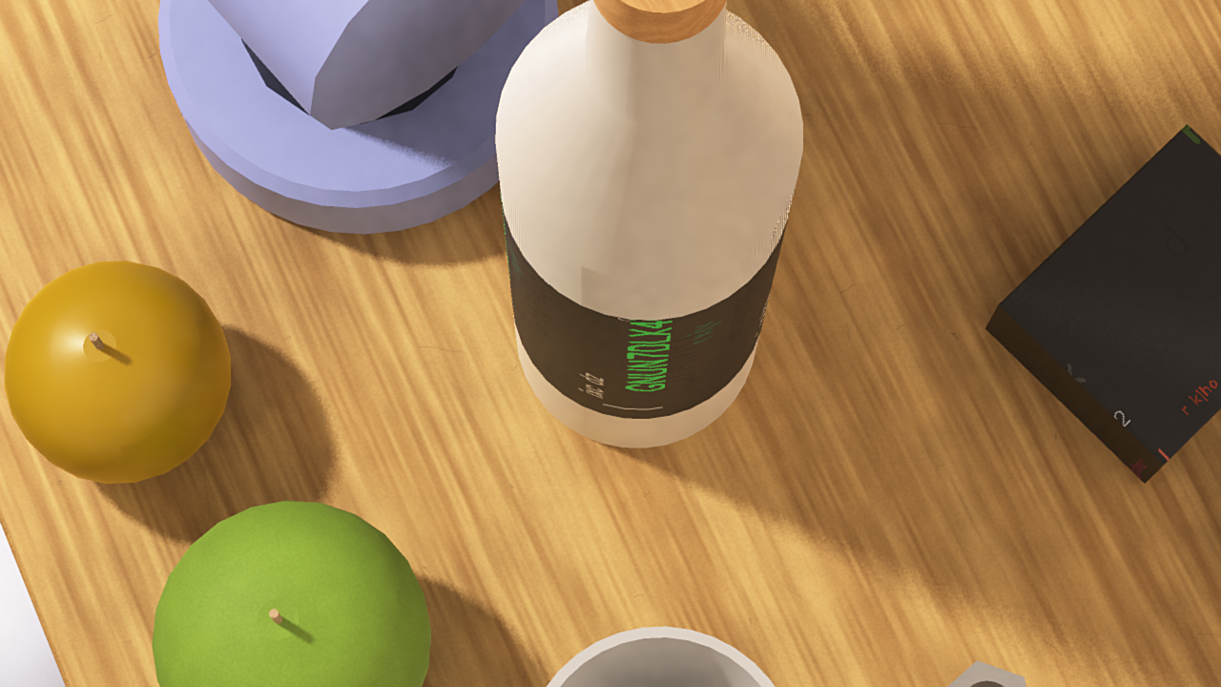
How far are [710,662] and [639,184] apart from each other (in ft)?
0.569

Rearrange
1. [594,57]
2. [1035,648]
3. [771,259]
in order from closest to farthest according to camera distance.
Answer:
[594,57] < [771,259] < [1035,648]

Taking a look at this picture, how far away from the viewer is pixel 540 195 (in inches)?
24.74

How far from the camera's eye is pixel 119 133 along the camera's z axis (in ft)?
2.755

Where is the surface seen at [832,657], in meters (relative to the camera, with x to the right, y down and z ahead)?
(0.068, 0.096, 0.798)

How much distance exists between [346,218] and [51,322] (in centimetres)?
10.1

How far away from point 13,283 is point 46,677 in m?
0.690

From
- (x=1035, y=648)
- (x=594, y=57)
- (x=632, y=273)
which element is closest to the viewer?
(x=594, y=57)

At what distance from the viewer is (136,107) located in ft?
2.762

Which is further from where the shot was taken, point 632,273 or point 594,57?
point 632,273

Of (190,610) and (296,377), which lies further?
(296,377)

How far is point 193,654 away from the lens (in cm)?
73.0

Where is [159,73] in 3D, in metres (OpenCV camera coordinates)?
(-0.146, -0.087, 0.845)

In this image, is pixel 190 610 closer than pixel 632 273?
No

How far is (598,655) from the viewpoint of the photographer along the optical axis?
28.10 inches

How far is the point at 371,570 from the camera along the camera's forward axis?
0.740 meters

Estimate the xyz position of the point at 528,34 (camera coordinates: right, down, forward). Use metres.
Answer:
(-0.025, -0.096, 0.812)

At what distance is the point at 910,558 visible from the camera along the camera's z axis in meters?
0.806

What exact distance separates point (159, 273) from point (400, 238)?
0.086 meters

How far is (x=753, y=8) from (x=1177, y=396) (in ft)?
0.616

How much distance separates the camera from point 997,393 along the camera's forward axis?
0.820m

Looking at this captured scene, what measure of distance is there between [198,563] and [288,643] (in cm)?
3.8

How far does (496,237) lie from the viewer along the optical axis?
83.2 centimetres
